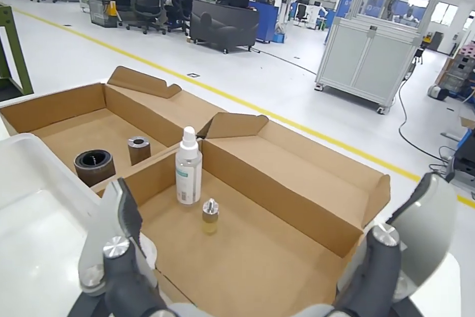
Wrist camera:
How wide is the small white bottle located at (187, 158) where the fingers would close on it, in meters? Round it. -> 0.04 meters or so.
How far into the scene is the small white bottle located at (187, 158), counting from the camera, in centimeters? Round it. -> The camera is 36 centimeters from the small white bottle located at (187, 158).
